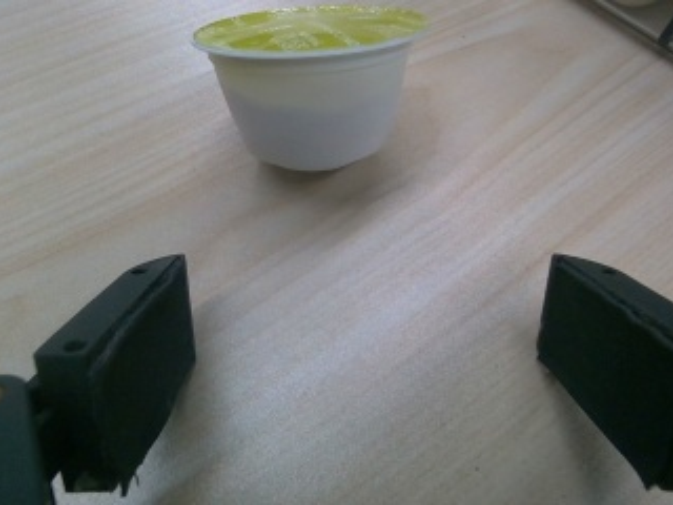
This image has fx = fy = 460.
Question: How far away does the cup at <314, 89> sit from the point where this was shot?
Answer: Its depth is about 9.6 cm.

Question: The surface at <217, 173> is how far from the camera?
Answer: The surface at <217, 173> sits about 13.0 cm away.

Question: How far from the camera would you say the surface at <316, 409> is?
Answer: Looks like 10.0 cm.

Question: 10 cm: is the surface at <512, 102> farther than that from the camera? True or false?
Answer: true

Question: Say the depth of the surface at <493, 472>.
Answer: Approximately 9.6 cm.

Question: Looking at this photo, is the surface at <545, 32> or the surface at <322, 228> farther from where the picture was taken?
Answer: That's the surface at <545, 32>.

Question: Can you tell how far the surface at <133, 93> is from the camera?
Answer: 14.5 cm or so.

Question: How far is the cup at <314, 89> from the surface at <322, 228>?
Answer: Straight line: 3.9 cm.

